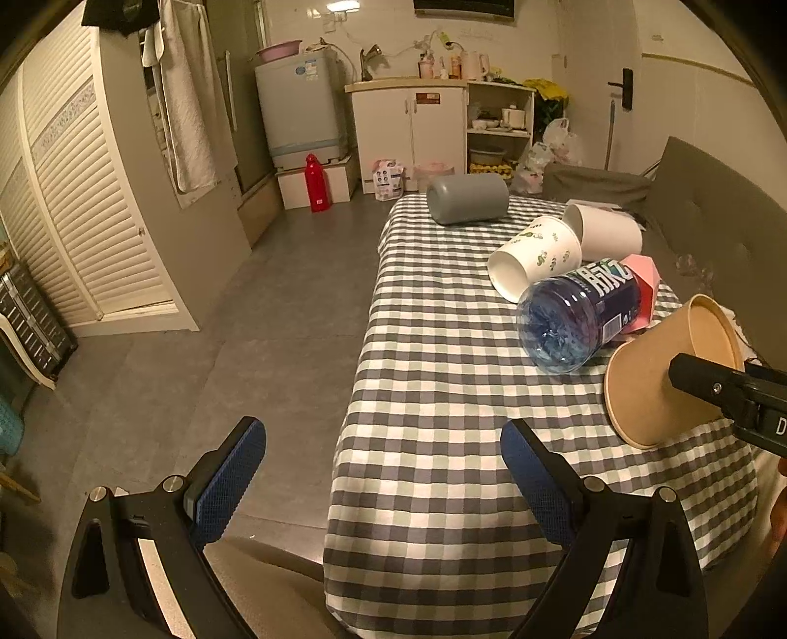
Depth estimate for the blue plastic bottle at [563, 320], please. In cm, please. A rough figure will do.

18

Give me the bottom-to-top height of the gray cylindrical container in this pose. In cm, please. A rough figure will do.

6

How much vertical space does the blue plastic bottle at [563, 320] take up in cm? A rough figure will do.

7

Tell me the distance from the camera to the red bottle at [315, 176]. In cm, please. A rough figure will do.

161

